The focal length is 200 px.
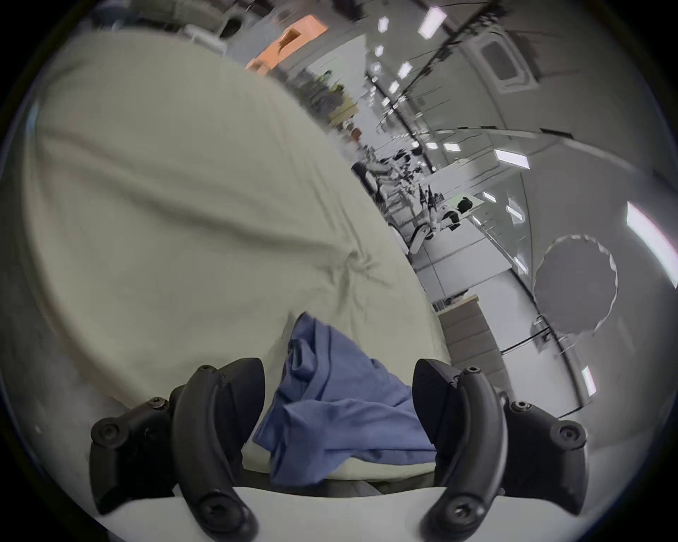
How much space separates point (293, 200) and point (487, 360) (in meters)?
1.384

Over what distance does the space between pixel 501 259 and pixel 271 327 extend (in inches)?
143.53

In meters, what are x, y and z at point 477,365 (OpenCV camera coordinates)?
(0.874, 0.593, 0.981)

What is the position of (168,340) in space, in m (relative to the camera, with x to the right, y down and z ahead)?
(-0.090, 0.036, 0.076)

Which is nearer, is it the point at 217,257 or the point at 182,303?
the point at 182,303

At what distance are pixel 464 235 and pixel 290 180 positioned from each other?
434.5 cm

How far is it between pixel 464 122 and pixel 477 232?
534.3cm

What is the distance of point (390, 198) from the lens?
5.125 meters

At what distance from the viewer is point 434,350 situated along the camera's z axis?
0.731m

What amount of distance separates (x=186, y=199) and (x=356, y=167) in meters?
4.068

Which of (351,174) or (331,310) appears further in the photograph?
(351,174)

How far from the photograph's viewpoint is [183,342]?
0.086 m

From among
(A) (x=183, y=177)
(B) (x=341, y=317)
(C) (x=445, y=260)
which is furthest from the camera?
(C) (x=445, y=260)

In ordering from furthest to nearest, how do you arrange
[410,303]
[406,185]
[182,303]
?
[406,185], [410,303], [182,303]

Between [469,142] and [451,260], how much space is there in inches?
207.00

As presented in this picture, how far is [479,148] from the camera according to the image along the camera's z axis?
193.28 inches

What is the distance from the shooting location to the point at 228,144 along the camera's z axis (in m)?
0.197

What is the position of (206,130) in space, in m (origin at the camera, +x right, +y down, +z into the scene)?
(-0.162, -0.174, 0.169)

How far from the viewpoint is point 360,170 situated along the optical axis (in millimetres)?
3604

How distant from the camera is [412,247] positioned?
2.907m

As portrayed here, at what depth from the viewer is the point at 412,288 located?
0.865 m

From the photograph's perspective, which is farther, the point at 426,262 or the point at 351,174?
the point at 426,262

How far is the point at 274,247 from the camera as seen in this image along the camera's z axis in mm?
195
